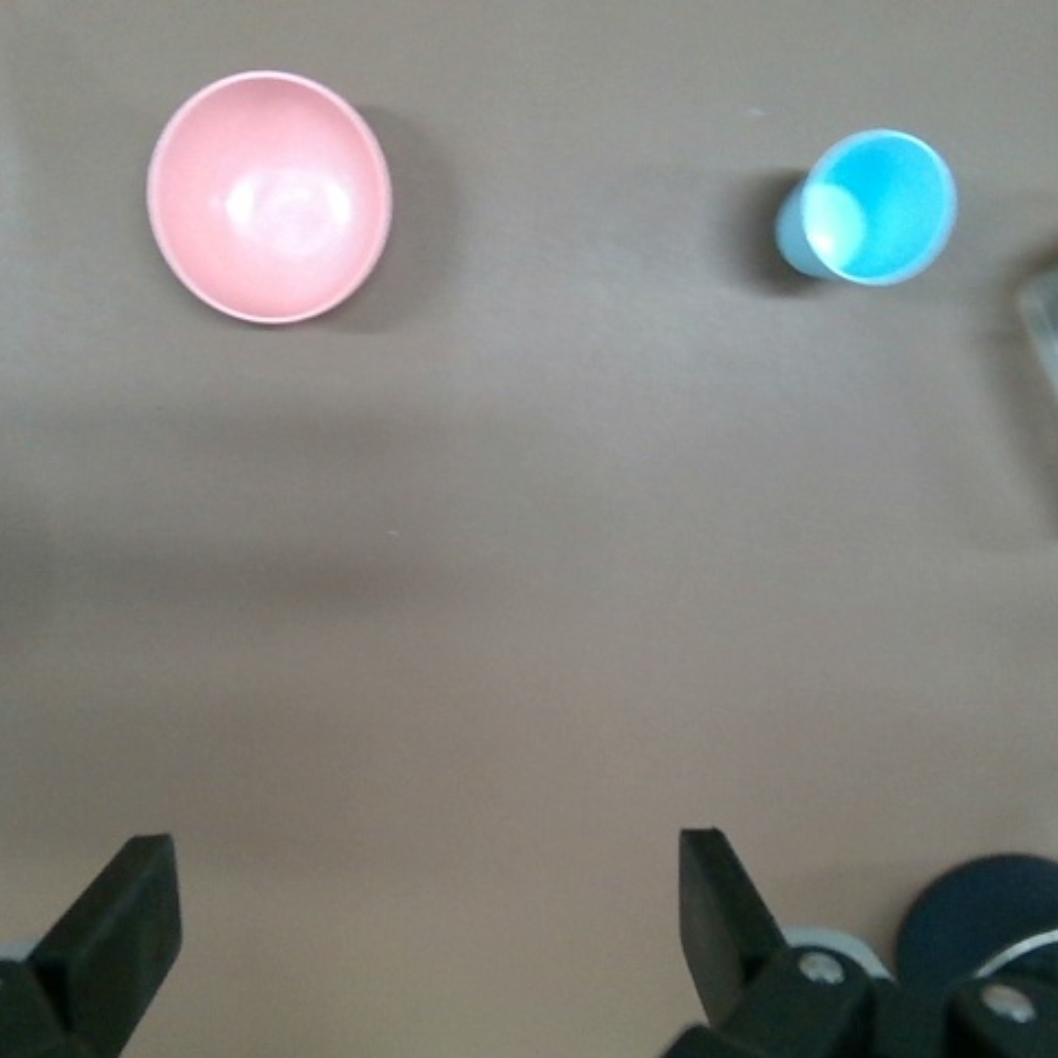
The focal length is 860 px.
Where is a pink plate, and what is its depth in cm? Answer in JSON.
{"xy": [270, 177], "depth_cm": 51.1}
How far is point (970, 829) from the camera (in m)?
0.602
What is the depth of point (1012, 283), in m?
0.527
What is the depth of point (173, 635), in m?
0.585
